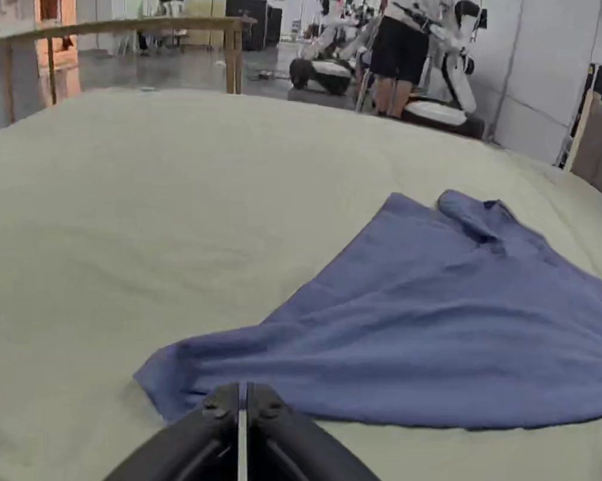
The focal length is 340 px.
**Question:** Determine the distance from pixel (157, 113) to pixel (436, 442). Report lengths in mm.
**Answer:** 893

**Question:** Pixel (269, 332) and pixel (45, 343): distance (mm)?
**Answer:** 189

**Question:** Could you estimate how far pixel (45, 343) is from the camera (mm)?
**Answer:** 213

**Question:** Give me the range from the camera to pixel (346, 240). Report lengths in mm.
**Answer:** 422

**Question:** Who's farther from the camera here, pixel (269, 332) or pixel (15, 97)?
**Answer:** pixel (15, 97)

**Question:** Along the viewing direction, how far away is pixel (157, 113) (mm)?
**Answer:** 791

